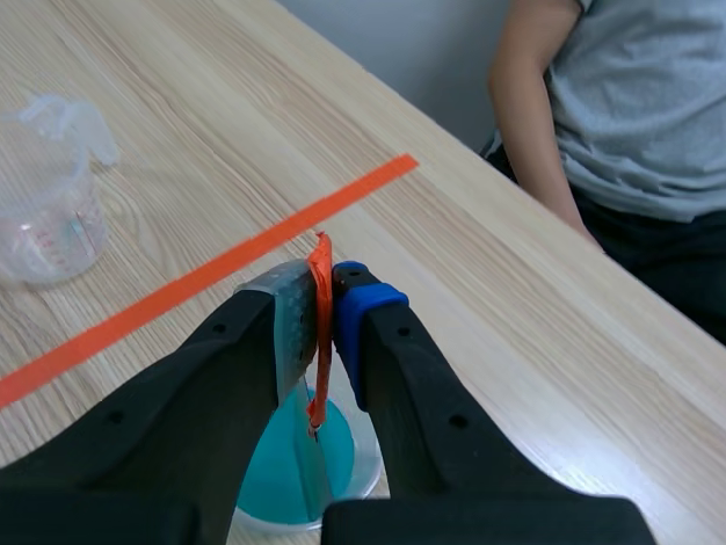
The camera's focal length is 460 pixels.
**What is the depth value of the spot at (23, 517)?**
Looks like 44 millimetres.

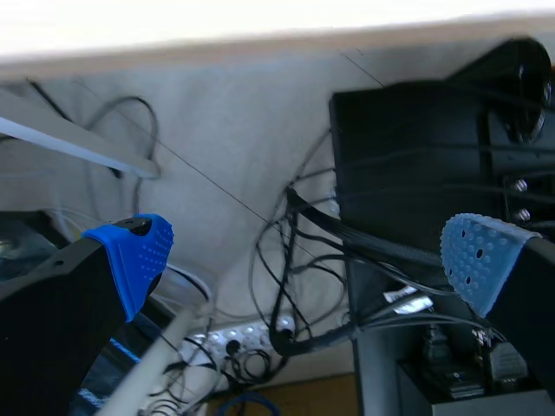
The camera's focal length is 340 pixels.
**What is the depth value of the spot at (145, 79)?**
Looks like 824 millimetres.

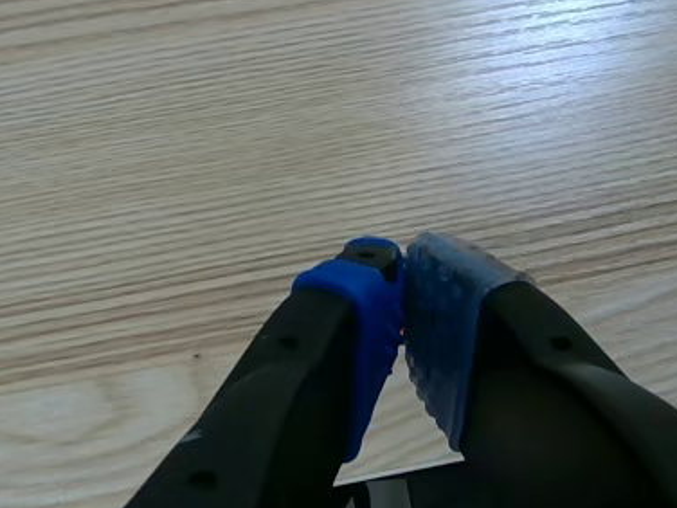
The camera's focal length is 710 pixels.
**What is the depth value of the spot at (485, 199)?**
Looks like 181 millimetres.

